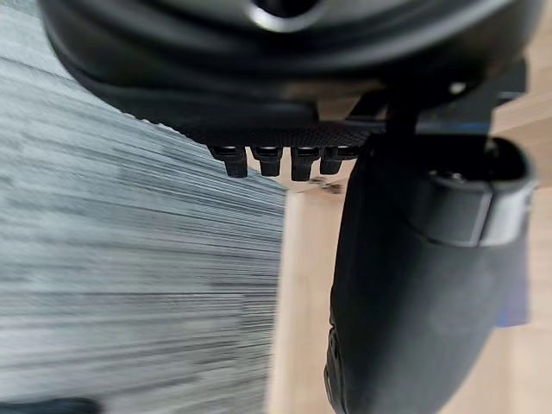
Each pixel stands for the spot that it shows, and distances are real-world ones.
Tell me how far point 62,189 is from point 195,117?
2.008 feet

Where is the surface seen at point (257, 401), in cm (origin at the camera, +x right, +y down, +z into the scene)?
(-8.3, 50.2, 72.1)

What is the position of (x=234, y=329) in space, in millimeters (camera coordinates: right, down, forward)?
(-143, 294, 694)

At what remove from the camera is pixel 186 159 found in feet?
2.156

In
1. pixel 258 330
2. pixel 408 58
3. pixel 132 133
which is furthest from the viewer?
pixel 258 330

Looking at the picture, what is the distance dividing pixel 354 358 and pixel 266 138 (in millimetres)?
64

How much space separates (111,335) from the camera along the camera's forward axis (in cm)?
53.4

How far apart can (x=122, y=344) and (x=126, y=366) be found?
0.157 feet

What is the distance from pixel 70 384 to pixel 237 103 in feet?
2.233

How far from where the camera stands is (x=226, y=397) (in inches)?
26.31

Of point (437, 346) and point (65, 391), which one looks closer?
point (437, 346)

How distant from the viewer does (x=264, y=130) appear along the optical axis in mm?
72

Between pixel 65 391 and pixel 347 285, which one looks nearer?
pixel 347 285

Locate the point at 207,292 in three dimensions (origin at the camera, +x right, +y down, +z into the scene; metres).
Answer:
(-0.203, 0.185, 0.659)

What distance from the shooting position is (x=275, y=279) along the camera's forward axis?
0.788 m

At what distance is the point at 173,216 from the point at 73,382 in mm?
370

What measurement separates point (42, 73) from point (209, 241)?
0.471 metres

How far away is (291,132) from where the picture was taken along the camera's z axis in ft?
0.229

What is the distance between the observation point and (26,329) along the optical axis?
0.458 meters

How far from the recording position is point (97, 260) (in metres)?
0.531

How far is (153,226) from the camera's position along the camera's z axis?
1.958 feet

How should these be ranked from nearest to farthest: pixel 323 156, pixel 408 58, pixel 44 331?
pixel 408 58 < pixel 323 156 < pixel 44 331

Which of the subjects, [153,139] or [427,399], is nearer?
[427,399]
